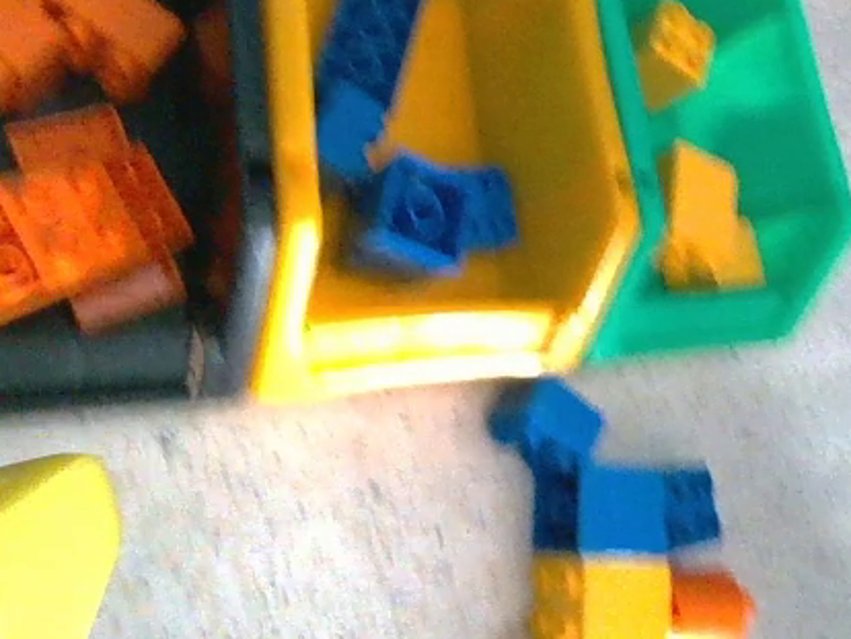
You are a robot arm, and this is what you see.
If a divider is placed between the blue brick at (368, 33) and the yellow brick at (593, 603), on which side of it in the image does the yellow brick at (593, 603) end up, left or right?
Answer:
right
To crop the yellow brick at (593, 603) out of this picture while leaving the blue brick at (368, 33) in, which edge, right or left, should the crop come from?
Answer:
right
